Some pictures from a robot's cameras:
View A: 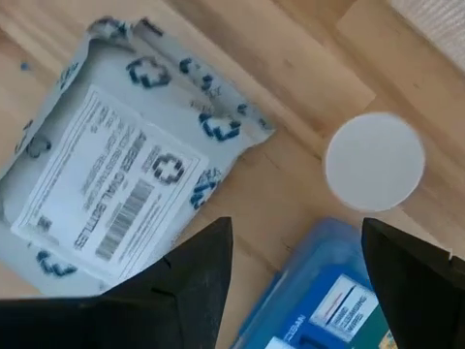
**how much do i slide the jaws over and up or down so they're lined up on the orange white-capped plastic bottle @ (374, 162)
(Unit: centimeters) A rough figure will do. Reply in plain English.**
4 centimetres to the right and 1 centimetre up to line up with the orange white-capped plastic bottle @ (374, 162).

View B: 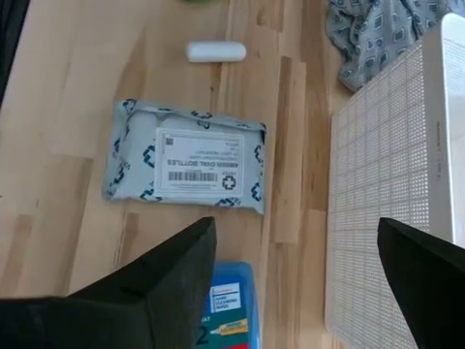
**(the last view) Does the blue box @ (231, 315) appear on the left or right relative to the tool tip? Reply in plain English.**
Left, no doubt.

